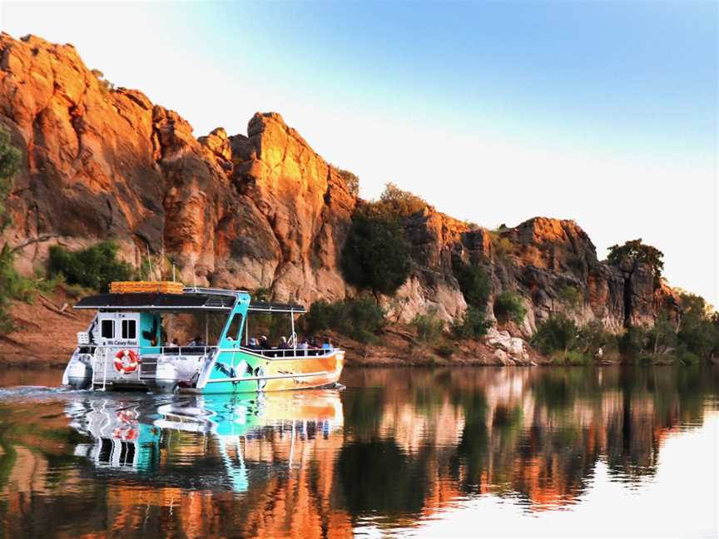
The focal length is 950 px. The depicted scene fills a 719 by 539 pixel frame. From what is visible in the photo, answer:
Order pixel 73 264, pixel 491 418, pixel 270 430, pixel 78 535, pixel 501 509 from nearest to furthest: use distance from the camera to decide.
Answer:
pixel 78 535 < pixel 501 509 < pixel 270 430 < pixel 491 418 < pixel 73 264

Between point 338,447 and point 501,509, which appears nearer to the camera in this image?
point 501,509

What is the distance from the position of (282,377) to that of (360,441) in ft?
61.9

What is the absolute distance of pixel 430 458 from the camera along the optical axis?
21.9 meters

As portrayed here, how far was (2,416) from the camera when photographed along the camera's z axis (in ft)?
91.1

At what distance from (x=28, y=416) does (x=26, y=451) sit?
299 inches

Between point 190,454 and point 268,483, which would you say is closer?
point 268,483

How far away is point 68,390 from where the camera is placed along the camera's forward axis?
37.7 metres

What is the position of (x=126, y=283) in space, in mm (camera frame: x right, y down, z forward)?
(-9911, 585, 40562)

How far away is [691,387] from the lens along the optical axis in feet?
205

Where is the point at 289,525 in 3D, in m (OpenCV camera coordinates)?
(-1.05, 3.81, 14.17)

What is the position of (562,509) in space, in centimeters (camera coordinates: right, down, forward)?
(349, 412, 1633)

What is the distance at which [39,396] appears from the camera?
3475 cm

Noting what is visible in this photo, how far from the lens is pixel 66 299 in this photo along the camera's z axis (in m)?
66.6

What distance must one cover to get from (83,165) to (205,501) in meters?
64.8

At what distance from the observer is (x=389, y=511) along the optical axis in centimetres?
1560

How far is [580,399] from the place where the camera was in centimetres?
4559

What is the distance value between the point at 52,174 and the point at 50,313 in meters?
14.4

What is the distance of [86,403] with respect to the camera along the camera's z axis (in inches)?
1304

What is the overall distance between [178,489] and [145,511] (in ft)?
6.39

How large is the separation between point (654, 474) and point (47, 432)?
48.6ft

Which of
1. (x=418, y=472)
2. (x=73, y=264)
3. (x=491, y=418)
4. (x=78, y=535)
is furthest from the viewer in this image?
(x=73, y=264)
